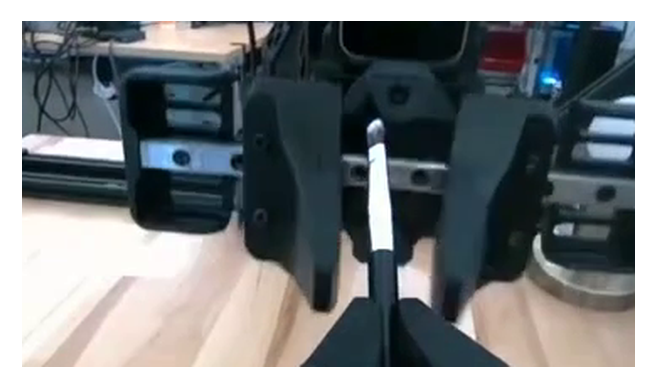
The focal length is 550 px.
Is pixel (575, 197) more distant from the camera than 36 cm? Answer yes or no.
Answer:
No
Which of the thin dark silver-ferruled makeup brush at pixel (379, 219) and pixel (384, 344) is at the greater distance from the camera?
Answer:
thin dark silver-ferruled makeup brush at pixel (379, 219)
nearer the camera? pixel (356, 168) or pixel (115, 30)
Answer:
pixel (356, 168)
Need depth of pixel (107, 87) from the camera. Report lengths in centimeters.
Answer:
194.8
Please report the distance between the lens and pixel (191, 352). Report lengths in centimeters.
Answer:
35.6
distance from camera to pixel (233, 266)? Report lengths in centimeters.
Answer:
45.6
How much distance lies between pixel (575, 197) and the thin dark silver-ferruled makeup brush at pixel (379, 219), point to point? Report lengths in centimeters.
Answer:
9.1
